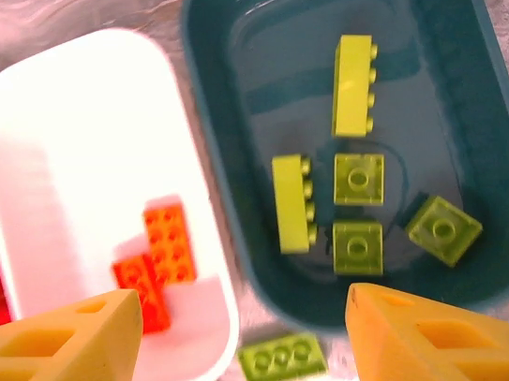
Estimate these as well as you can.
**Question:** Is it false that the orange brick seen at column 166, row 222 sits right of the photo's centre?
**Answer:** yes

**Question:** Would a right-to-left scan of this photo reach the orange brick seen at column 166, row 222 before the lime green plastic brick seen at column 441, row 228?
**Answer:** no

**Question:** A person stands in front of the camera, facing it. Which of their hands, left or right, is nearer to the lime green plastic brick seen at column 441, row 228?
**Answer:** left

